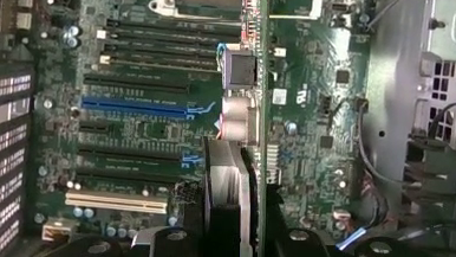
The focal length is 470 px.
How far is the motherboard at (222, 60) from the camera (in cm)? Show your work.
Actual span ~ 29.7 cm
Edge pixels: (21, 46), (365, 71)
Apparent span = sqrt((365 - 21)**2 + (71 - 46)**2) = 345 px
Depth = focal length * actual span / apparent span = 470 * 29.7 / 345 = 40.5 cm
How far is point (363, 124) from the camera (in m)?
0.417
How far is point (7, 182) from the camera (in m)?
0.358
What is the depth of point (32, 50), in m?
0.397
